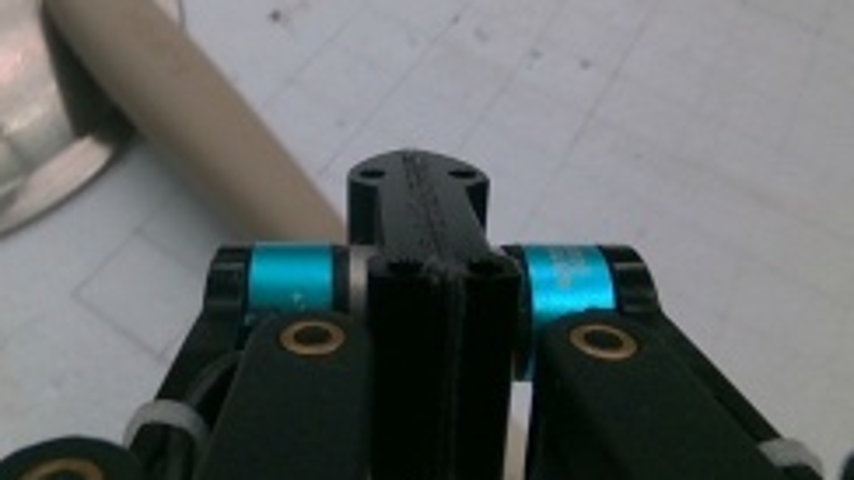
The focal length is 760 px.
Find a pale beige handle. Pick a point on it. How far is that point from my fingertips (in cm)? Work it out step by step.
Where the fingertips would meet: pixel (401, 232), depth ≈ 11.4 cm
Pale beige handle: pixel (141, 57), depth ≈ 17.4 cm
Forward = object depth - fingertip depth = 17.4 - 11.4 = 6.0 cm
Right of the fingertips ≈ -5.4 cm
Down from the fingertips ≈ -3.6 cm
Straight-line distance = sqrt(forward^2 + right^2 + down^2) = sqrt(6.0^2 + (-5.4)^2 + (-3.6)^2) = 8.8 cm
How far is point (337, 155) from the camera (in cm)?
19.0
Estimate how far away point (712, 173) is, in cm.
19.7
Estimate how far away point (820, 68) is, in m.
0.23
